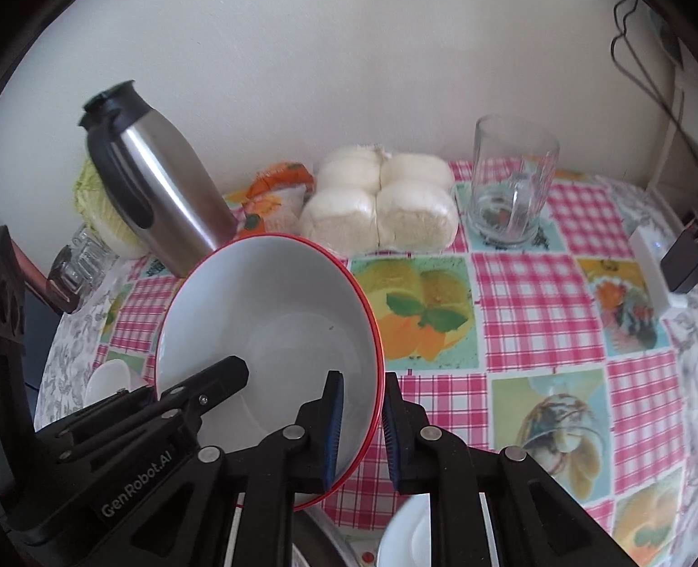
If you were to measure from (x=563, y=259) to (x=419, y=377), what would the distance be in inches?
7.82

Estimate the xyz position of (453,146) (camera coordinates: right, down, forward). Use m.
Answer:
(0.155, -0.210, 0.363)

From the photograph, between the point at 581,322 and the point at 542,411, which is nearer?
the point at 542,411

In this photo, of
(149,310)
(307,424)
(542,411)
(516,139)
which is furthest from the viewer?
(149,310)

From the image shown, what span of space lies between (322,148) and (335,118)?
5.7cm

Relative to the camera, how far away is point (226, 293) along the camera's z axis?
5.31 inches

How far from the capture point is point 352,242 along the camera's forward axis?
25.3cm

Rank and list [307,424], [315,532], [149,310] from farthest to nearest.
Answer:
[149,310], [315,532], [307,424]

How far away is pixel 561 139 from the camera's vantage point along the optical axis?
299 millimetres

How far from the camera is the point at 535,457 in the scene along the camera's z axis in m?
0.138

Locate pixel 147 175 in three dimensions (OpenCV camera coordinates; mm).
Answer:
(-212, -119, 221)

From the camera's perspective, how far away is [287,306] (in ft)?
0.497

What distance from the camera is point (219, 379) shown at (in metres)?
0.119

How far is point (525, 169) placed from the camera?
0.174 meters

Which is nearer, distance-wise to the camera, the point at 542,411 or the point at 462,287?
the point at 542,411

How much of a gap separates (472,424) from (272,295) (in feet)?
0.530

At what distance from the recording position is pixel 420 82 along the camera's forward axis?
0.960 feet

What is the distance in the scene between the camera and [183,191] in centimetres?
26.9

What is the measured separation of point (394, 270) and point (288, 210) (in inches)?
5.30

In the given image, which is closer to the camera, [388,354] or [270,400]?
[270,400]

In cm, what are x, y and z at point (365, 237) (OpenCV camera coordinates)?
(1.5, -4.1, 24.8)

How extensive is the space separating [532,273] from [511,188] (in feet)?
0.297

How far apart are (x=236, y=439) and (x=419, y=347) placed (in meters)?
0.149
